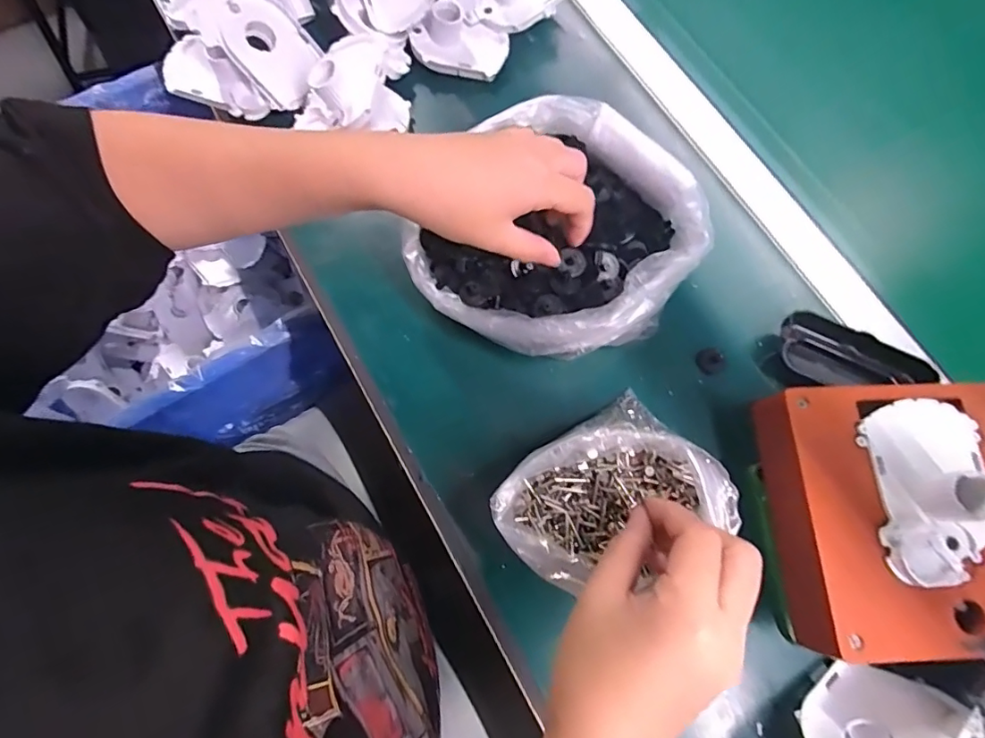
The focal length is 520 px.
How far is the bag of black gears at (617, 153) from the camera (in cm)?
35.5
